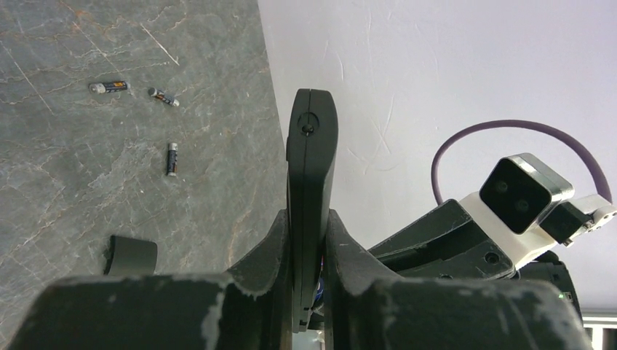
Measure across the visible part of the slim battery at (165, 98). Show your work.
Physical size ≈ 4.0 cm
Opposite edges: (148, 90), (178, 104)
Size in pixels = √((178 − 148)² + (104 − 90)²) = 33 px
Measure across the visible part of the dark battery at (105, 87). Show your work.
Physical size ≈ 3.7 cm
Opposite edges: (89, 89), (128, 85)
Size in pixels = √((128 − 89)² + (89 − 85)²) = 39 px
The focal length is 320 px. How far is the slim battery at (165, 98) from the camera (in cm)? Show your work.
Distance = focal length × physical size / size in pixels = 320 × 4.0 / 33 = 38.8 cm
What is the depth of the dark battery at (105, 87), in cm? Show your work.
Distance = focal length × physical size / size in pixels = 320 × 3.7 / 39 = 30.4 cm
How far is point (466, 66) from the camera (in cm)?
67.6
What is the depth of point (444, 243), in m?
0.213
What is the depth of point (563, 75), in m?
0.635
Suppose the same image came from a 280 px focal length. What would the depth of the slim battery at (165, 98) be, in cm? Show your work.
Distance = focal length × physical size / size in pixels = 280 × 4.0 / 33 = 33.9 cm
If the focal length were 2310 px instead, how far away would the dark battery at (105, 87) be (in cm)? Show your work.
Distance = focal length × physical size / size in pixels = 2310 × 3.7 / 39 = 219.2 cm
